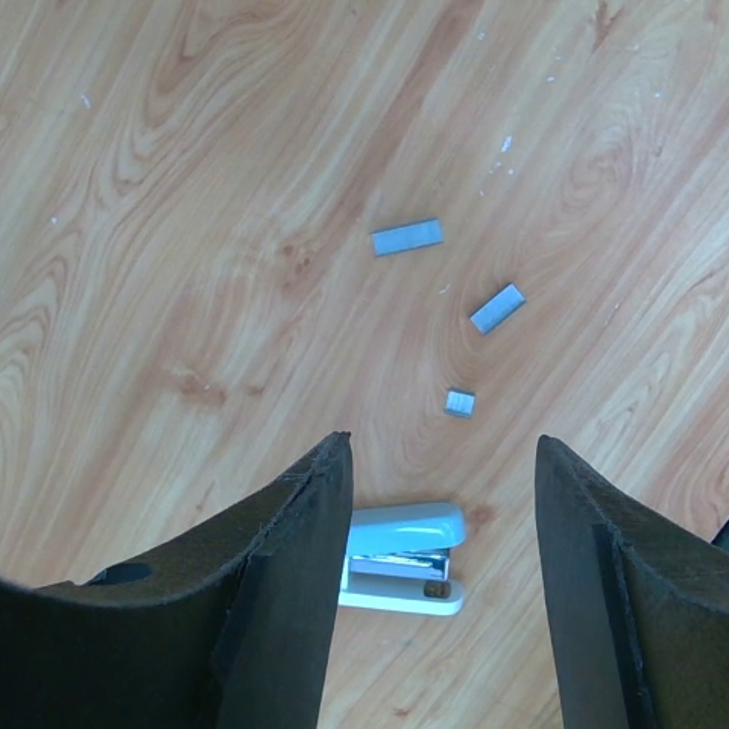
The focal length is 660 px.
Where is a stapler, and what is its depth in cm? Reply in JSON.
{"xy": [401, 538], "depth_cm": 33.8}
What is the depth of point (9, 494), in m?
0.374
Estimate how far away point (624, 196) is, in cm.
33.5
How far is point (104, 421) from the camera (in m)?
0.365
